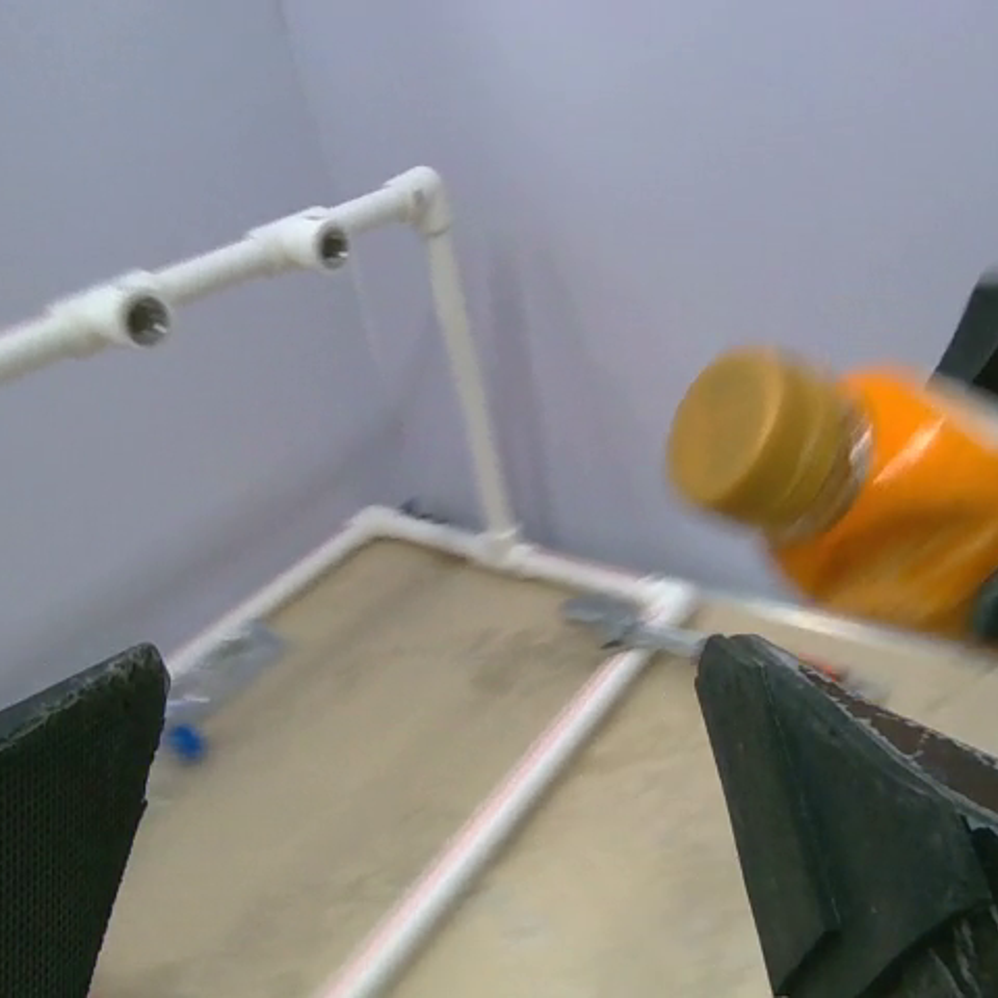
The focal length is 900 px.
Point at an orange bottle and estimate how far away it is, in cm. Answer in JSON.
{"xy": [882, 479], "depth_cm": 19.6}
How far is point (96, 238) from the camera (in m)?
0.737
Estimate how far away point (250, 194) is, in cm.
84.6
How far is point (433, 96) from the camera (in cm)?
77.7
